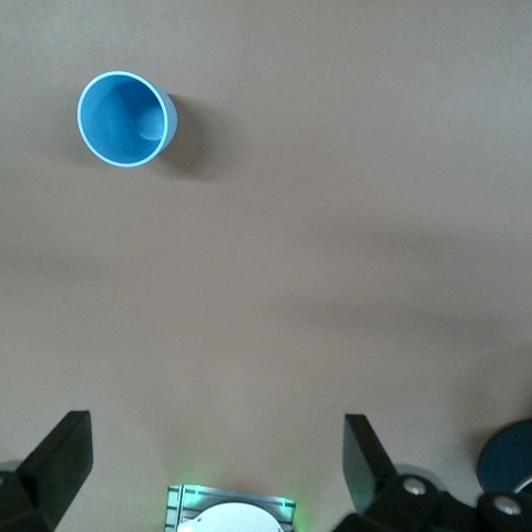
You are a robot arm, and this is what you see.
The blue cup at x=128, y=116 lies roughly 38 cm from the fingertips.
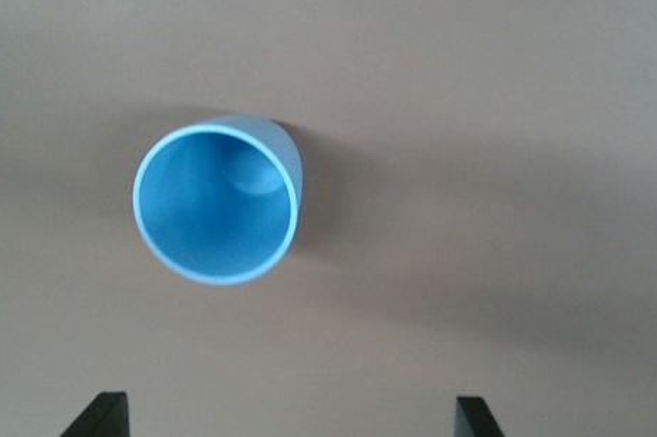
The blue cup lies roughly 21 cm from the fingertips.
